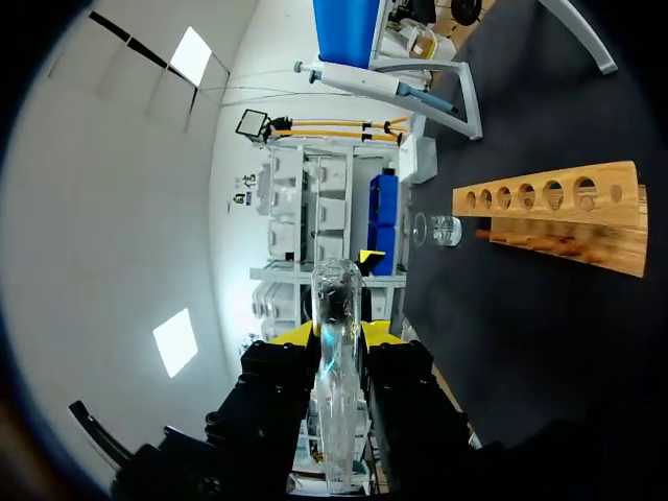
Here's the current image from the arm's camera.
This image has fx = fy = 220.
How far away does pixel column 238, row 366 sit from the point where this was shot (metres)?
around 2.70 m
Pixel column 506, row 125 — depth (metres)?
around 0.21 m
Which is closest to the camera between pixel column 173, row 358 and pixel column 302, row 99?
pixel column 173, row 358
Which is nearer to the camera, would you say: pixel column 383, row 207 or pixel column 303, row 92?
pixel column 383, row 207
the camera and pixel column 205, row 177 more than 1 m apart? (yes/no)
yes
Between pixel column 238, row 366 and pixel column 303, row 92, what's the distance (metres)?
around 3.86 m
